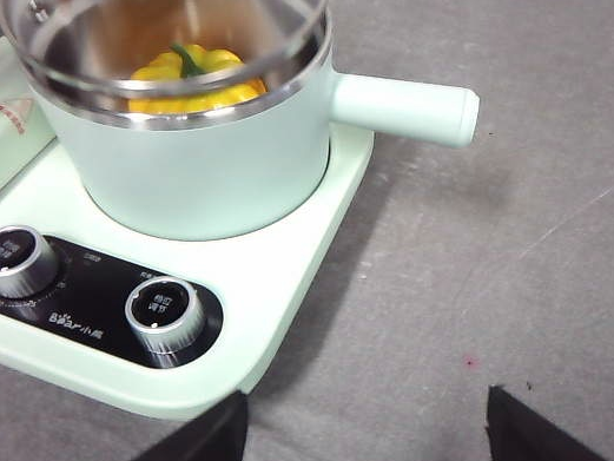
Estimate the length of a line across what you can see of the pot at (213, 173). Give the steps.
Physical size ≈ 21.4 cm
Edge pixels: (47, 119), (476, 119)
Apparent size = 476 - 47 = 429 px
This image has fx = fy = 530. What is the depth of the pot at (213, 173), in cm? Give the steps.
Distance from the camera = focal length × physical size / apparent size = 530 × 21.4 / 429 = 26.4 cm
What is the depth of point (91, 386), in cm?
25.2
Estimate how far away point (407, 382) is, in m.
0.324
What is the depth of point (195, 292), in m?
0.263
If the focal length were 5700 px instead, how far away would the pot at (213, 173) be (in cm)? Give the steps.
Distance from the camera = focal length × physical size / apparent size = 5700 × 21.4 / 429 = 284.3 cm
